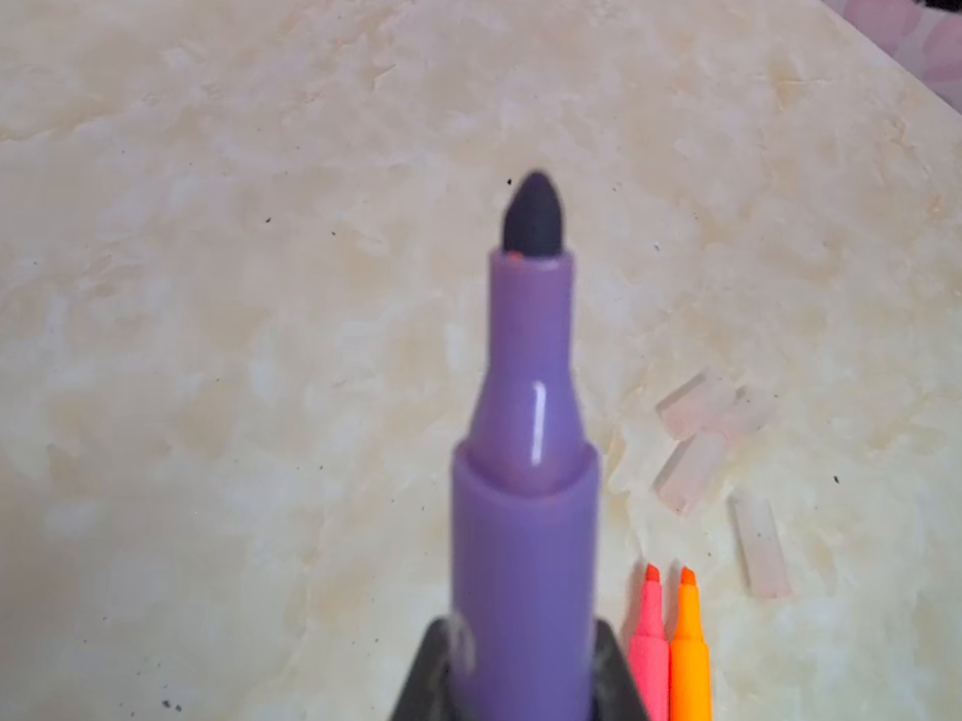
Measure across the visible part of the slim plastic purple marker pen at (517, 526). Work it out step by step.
True size ≈ 1.4 cm
Opposite edges: (452, 525), (596, 529)
Size in pixels = √((596 - 452)² + (529 - 525)²) = 144 px
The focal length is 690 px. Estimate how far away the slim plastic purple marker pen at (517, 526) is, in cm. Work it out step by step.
Depth = focal length × true size / size in pixels = 690 × 1.4 / 144 = 6.7 cm
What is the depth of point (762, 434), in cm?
33.3
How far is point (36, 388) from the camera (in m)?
0.259
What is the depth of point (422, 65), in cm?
40.5
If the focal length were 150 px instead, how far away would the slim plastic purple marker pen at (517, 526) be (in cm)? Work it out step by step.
Depth = focal length × true size / size in pixels = 150 × 1.4 / 144 = 1.5 cm
